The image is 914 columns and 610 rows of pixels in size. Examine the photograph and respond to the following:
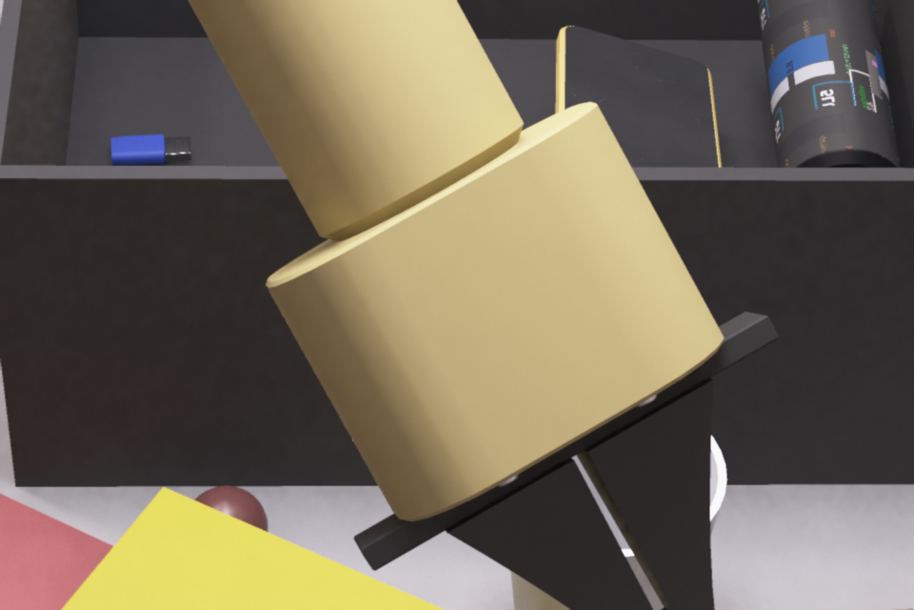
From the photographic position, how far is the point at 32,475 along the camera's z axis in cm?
111.3

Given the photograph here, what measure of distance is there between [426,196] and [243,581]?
0.42m

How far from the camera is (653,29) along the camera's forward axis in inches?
52.54

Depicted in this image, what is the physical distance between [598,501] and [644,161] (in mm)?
165

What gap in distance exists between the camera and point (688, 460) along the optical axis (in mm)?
591

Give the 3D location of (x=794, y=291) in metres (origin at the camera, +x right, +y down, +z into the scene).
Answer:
(0.132, -0.005, 1.055)

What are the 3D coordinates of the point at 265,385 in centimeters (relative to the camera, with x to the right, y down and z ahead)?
(-7.7, 3.2, 108.1)

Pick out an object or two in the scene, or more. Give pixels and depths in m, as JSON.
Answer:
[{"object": "can", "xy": [826, 84], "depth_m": 1.191}]

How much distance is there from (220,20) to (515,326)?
90 millimetres

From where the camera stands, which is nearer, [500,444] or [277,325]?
[500,444]

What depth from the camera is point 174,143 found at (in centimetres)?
126.1

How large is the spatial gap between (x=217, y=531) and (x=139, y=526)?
0.03 metres

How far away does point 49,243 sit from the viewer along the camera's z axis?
1.02 meters

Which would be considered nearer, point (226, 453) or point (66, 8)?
point (226, 453)

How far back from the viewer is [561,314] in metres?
0.57

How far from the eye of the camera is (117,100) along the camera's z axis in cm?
129.2

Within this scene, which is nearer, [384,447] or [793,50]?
[384,447]

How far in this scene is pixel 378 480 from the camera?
1.920 feet
